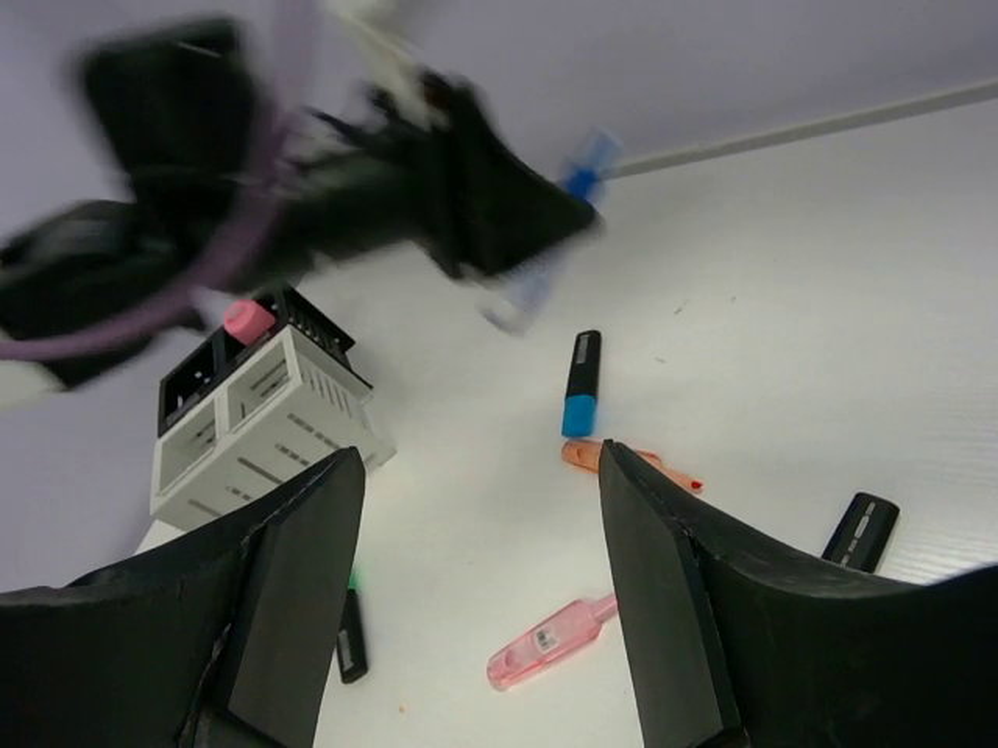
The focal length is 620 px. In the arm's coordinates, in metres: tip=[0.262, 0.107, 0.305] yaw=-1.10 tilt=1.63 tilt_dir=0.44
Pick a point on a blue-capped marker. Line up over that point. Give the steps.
Blue-capped marker: pixel (583, 374)
Going straight down, the gripper lands at: (770, 728)
Error right in the picture ≈ -0.067 m
Error up in the picture ≈ 0.272 m
Picture right, in the arm's axes = (cos(yaw), sin(yaw)) = (cos(-1.10), sin(-1.10)) = (0.454, -0.891)
Picture up, in the arm's axes = (-sin(yaw), cos(yaw)) = (0.891, 0.454)
Move = error right × picture right + error up × picture up = -0.067 × (0.454, -0.891) + 0.272 × (0.891, 0.454) = (0.212, 0.183) m
New position = tip + move = (0.262, 0.107) + (0.212, 0.183) = (0.474, 0.290) m
Distance to move = √(0.212² + 0.183²) = 0.280 m
Lined up before the move (within 0.02 m)? 0.280 ≥ 0.02, so no
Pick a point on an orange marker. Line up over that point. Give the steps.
Orange marker: pixel (580, 452)
Going straight down, the gripper lands at: (770, 728)
Error right in the picture ≈ -0.083 m
Error up in the picture ≈ 0.205 m
Picture right, in the arm's axes = (cos(yaw), sin(yaw)) = (cos(-1.10), sin(-1.10)) = (0.454, -0.891)
Picture up, in the arm's axes = (-sin(yaw), cos(yaw)) = (0.891, 0.454)
Move = error right × picture right + error up × picture up = -0.083 × (0.454, -0.891) + 0.205 × (0.891, 0.454) = (0.145, 0.167) m
New position = tip + move = (0.262, 0.107) + (0.145, 0.167) = (0.407, 0.274) m
Distance to move = √(0.145² + 0.167²) = 0.221 m
Lined up before the move (within 0.02 m)? 0.221 ≥ 0.02, so no
